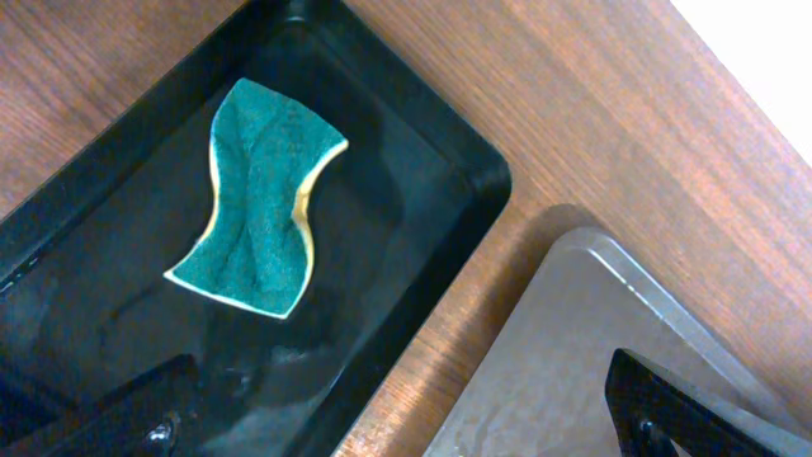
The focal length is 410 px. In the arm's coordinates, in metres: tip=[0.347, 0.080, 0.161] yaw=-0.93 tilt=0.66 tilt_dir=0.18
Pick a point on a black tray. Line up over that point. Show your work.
Black tray: at (412, 191)
Where the gripper would land: (315, 314)
Offset right in the picture: about 0.063 m
Offset up in the picture: about 0.083 m
Picture right, in the arm's axes = (cos(yaw), sin(yaw)) = (cos(-0.93), sin(-0.93)) = (0.598, -0.802)
Picture up, in the arm's axes = (-sin(yaw), cos(yaw)) = (0.802, 0.598)
Move = offset right * picture right + offset up * picture up = 0.063 * (0.598, -0.802) + 0.083 * (0.802, 0.598) = (0.104, -0.001) m
Goal = tip + move = (0.347, 0.080) + (0.104, -0.001) = (0.451, 0.079) m
Length of the move = sqrt(0.104^2 + (-0.001)^2) = 0.104 m
Lined up already (within 0.02 m)? 0.104 >= 0.02, so no
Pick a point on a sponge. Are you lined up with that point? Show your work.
Sponge: at (246, 265)
Where the gripper would land: (315, 314)
Offset right in the picture: about -0.041 m
Offset up in the picture: about 0.029 m
Picture right, in the arm's axes = (cos(yaw), sin(yaw)) = (cos(-0.93), sin(-0.93)) = (0.598, -0.802)
Picture up, in the arm's axes = (-sin(yaw), cos(yaw)) = (0.802, 0.598)
Move = offset right * picture right + offset up * picture up = -0.041 * (0.598, -0.802) + 0.029 * (0.802, 0.598) = (-0.001, 0.050) m
Goal = tip + move = (0.347, 0.080) + (-0.001, 0.050) = (0.346, 0.130) m
Length of the move = sqrt((-0.001)^2 + 0.050^2) = 0.050 m
Lined up (within 0.02 m)? 0.050 >= 0.02, so no
